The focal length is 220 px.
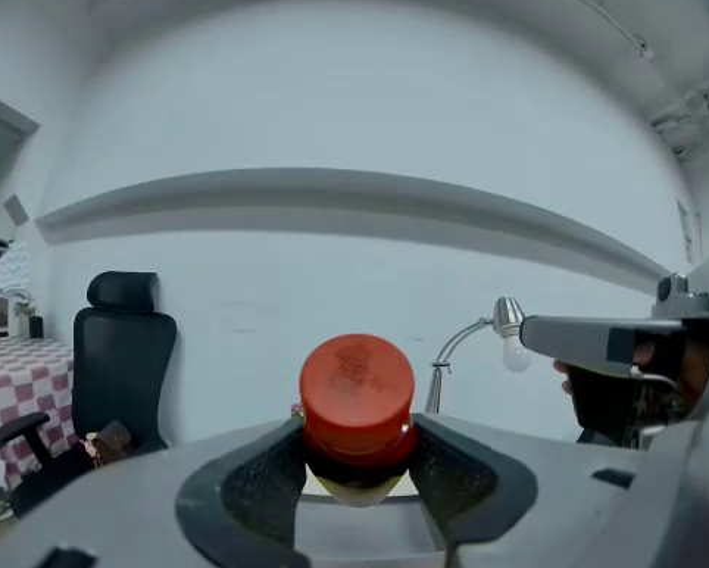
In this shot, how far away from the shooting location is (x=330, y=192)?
31.61 inches

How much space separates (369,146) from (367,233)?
292mm

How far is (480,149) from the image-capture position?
0.687 m

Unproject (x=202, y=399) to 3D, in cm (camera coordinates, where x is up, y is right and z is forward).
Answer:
(-45.2, -61.7, 71.4)

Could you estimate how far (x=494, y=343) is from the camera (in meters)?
0.769

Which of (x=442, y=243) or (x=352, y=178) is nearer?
(x=352, y=178)

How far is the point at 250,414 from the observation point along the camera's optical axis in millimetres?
717

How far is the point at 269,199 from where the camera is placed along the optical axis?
0.800 m

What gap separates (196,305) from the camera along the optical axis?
750 mm

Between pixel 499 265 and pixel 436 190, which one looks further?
pixel 499 265

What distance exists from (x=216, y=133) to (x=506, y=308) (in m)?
1.011

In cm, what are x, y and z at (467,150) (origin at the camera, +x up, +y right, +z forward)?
(47.3, 38.9, 68.3)

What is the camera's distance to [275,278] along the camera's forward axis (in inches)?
30.35

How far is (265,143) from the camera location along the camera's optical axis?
65.7cm

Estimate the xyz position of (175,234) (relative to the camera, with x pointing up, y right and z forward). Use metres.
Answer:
(0.221, -0.734, 0.773)

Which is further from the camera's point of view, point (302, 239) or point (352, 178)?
point (302, 239)

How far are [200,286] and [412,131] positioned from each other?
94.6 centimetres

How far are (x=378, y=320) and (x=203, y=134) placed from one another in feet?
3.099

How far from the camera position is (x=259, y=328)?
75.1cm

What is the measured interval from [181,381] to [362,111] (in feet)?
4.056

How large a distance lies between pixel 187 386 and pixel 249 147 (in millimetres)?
930
